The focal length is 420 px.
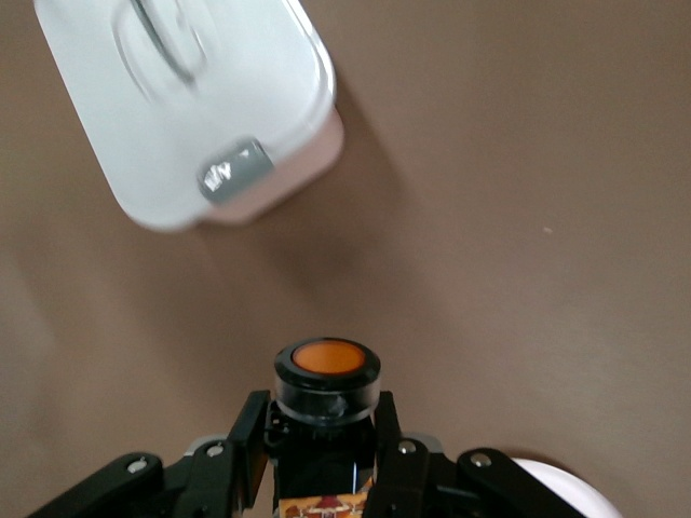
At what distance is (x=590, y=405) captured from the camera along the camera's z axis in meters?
0.41

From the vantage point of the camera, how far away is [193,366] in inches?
20.57

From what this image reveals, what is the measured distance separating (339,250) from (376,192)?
79mm

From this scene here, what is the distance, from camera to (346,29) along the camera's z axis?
50.6cm

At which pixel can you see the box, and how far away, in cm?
(109, 130), 39.6 cm

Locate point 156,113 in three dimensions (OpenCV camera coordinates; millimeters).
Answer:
(-177, -136, 383)

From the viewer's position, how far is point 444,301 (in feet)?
1.48

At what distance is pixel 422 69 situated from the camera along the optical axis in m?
0.48

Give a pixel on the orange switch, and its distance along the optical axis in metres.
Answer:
(325, 368), 0.120 metres

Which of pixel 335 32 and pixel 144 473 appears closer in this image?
pixel 144 473

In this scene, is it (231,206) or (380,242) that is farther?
(380,242)

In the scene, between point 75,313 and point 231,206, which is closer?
point 231,206

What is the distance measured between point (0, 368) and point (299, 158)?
1.841ft

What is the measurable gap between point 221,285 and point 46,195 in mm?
320

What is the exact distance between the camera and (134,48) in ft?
1.30

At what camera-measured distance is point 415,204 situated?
0.47m

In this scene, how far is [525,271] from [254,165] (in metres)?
0.29

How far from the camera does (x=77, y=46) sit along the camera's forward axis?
1.360 feet

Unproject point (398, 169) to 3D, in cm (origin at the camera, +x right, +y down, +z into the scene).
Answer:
(5.8, -10.3, 47.6)
